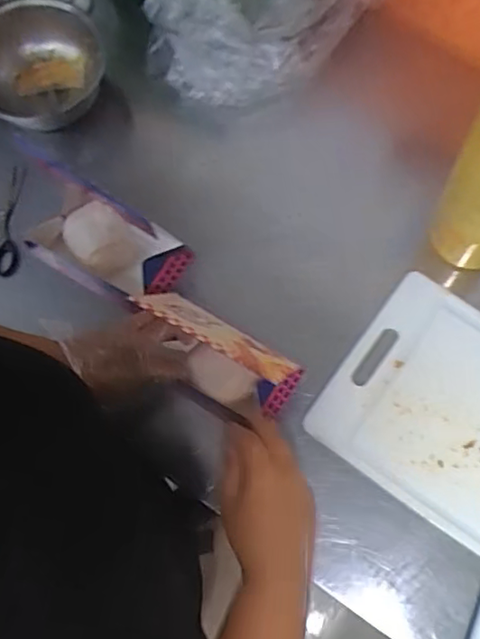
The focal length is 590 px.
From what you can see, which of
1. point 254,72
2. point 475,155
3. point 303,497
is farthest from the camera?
point 254,72

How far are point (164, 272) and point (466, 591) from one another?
50.6 centimetres

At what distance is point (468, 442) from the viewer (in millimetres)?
649

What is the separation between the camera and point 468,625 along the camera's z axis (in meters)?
0.59

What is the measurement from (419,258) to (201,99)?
35.3cm

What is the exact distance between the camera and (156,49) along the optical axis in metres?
0.79

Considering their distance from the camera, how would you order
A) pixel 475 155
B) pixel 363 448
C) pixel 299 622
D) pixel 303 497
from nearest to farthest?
pixel 299 622 < pixel 303 497 < pixel 475 155 < pixel 363 448

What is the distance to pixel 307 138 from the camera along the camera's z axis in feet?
2.77

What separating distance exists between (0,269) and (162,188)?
0.736 feet

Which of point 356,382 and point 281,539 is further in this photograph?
point 356,382

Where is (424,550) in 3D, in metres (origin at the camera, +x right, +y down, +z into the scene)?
(0.208, 0.261, 0.630)

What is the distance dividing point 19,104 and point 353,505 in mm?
640

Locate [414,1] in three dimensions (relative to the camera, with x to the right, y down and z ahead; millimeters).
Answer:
(231, -415, 790)

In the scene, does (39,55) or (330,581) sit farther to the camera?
(39,55)

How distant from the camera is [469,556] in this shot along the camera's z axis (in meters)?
0.62

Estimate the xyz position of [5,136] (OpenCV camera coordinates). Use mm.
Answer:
(-281, -219, 767)

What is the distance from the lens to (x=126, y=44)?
92.7 cm

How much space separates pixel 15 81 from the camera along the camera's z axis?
79.9cm

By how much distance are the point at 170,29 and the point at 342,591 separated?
2.327 ft

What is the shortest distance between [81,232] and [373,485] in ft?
1.49

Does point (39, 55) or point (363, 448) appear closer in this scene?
point (363, 448)

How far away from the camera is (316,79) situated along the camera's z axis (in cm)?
82.1

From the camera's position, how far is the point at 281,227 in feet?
2.46
